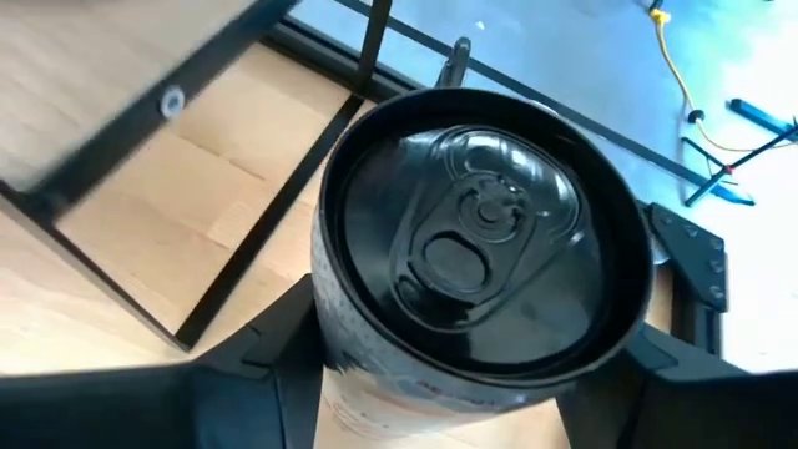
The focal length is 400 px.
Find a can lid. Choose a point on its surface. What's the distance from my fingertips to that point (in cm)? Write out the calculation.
Where the fingertips would meet: pixel (436, 291), depth ≈ 10.9 cm
Can lid: pixel (471, 247), depth ≈ 7.0 cm
Forward = object depth - fingertip depth = 7.0 - 10.9 = -3.9 cm
Right of the fingertips ≈ 0.2 cm
Down from the fingertips ≈ -1.4 cm
Distance = sqrt(forward^2 + right^2 + down^2) = sqrt((-3.9)^2 + 0.2^2 + (-1.4)^2) = 4.1 cm
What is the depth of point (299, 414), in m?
0.062
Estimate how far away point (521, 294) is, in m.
0.070
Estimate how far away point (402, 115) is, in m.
0.081
